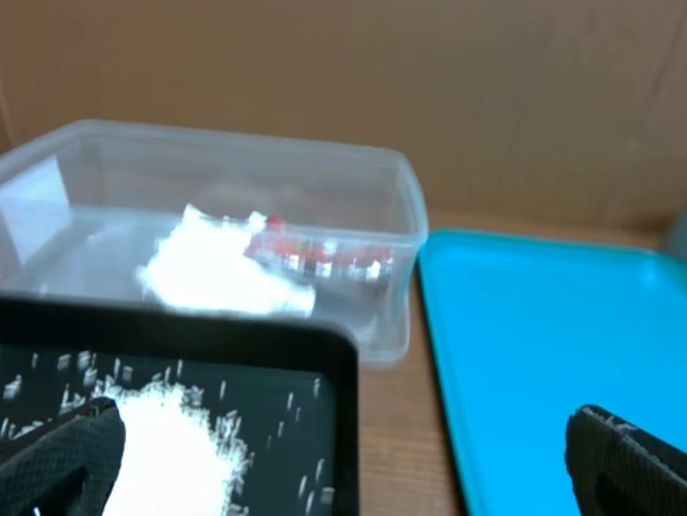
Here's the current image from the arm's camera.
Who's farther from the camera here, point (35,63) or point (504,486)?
point (35,63)
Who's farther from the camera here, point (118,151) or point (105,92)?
point (105,92)
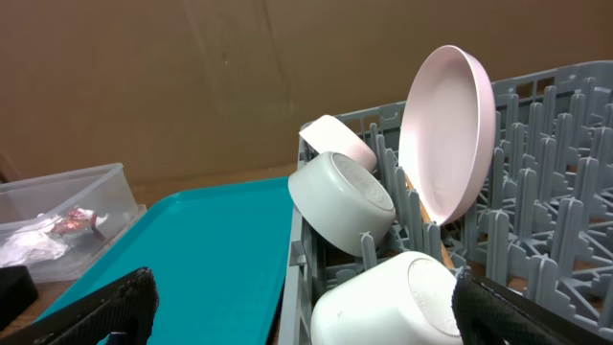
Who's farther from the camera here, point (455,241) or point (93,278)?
point (93,278)
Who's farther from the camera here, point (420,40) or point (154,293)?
point (420,40)
